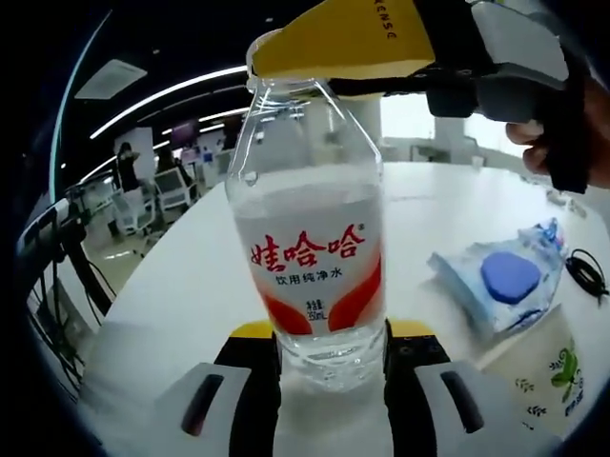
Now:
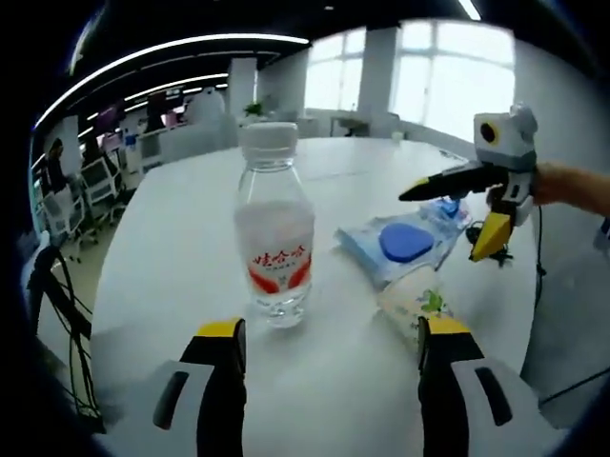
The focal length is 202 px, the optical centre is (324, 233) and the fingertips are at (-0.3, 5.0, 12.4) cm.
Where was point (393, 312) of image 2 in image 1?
[513, 388]
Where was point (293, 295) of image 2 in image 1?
[346, 343]
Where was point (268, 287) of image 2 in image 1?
[288, 321]
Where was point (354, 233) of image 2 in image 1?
[453, 261]
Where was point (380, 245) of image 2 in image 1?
[483, 279]
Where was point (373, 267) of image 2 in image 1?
[478, 310]
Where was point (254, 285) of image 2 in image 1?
[270, 315]
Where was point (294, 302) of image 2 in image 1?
[350, 355]
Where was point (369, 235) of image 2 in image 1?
[470, 265]
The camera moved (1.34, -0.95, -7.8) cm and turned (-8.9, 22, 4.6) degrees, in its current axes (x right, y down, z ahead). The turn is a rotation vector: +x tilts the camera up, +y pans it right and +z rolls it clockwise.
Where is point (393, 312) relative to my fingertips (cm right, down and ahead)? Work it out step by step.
Match in image 1: (513, 388)
Lens distortion: too large to triangulate
Depth: about 16.8 cm
Right of the camera: about 6.3 cm
Down from the camera: about 7.2 cm
From the fingertips = (right, down, depth) - fingertips = (6.3, 7.2, 16.8) - (-0.3, 5.0, 12.4) = (6.6, 2.2, 4.4) cm
Is that point where the fingertips would close? no
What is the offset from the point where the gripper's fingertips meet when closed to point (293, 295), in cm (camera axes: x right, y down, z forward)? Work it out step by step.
Match in image 1: (346, 343)
Lens distortion: too large to triangulate
Depth: about 15.2 cm
Right of the camera: about -2.5 cm
Down from the camera: about 4.8 cm
From the fingertips = (right, down, depth) - fingertips = (-2.5, 4.8, 15.2) - (-0.3, 5.0, 12.4) = (-2.2, -0.2, 2.8) cm
Is that point where the fingertips would close? no
